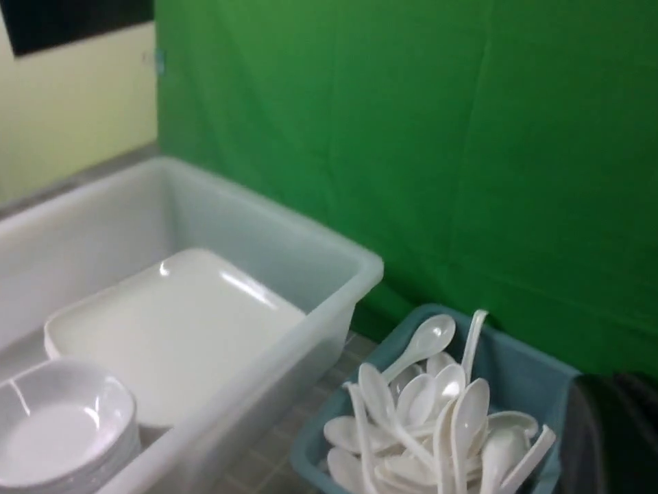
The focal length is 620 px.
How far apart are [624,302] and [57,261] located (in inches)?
26.95

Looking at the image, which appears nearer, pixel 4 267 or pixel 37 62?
pixel 4 267

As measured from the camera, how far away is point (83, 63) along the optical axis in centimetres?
101.4

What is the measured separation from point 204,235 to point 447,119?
428 mm

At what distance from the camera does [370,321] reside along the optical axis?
34.04 inches

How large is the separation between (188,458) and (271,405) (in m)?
0.135

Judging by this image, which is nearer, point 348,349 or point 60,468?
point 60,468

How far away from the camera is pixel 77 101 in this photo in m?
1.035

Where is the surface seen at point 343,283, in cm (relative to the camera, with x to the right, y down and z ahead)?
(1.8, 4.6, 78.6)

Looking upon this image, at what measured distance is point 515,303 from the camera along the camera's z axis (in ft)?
2.342

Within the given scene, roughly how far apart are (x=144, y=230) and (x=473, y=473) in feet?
1.884

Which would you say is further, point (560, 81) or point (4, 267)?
point (4, 267)

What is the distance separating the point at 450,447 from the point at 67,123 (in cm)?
79.8

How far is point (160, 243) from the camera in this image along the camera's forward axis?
3.123 ft

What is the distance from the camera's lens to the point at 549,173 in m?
0.619

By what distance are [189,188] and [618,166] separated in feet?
1.896

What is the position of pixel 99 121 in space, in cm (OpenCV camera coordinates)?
(-37.8, -20.7, 107.7)

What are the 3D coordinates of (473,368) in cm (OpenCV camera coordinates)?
(17.7, 15.0, 75.1)

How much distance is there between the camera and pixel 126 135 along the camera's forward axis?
3.652 ft

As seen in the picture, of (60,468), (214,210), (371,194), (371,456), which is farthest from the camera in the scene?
(214,210)

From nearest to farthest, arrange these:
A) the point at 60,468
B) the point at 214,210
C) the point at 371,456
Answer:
the point at 60,468, the point at 371,456, the point at 214,210

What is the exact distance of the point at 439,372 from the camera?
718 millimetres

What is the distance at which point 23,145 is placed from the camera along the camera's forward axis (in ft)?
3.308
